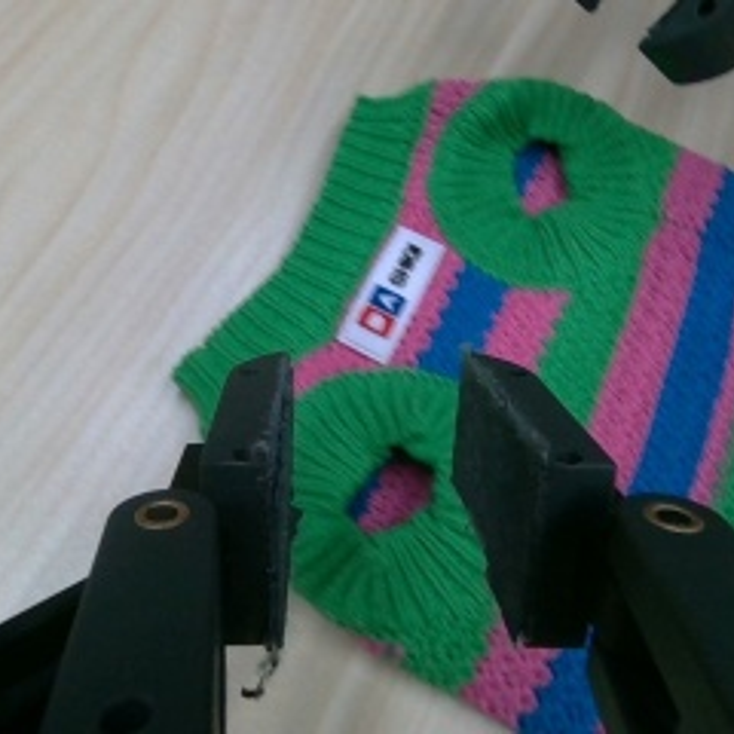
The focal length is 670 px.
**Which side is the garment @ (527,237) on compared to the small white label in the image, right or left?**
right

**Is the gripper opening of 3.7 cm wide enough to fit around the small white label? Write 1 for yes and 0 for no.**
1

